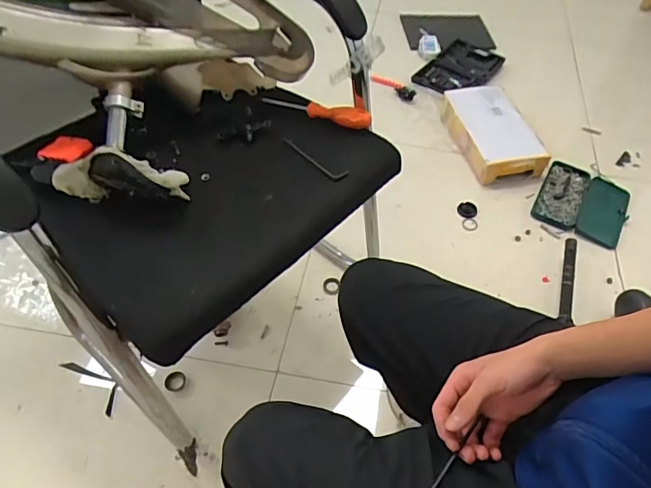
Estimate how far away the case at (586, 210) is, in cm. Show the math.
Endpoints: (540, 187), (625, 221)
Real size ≈ 26.3 cm
Size in pixels = sqrt((625 - 540)^2 + (221 - 187)^2) = 92 px
Focal length ≈ 470 px
Depth = focal length * real size / size in pixels = 470 * 26.3 / 92 = 134.4 cm
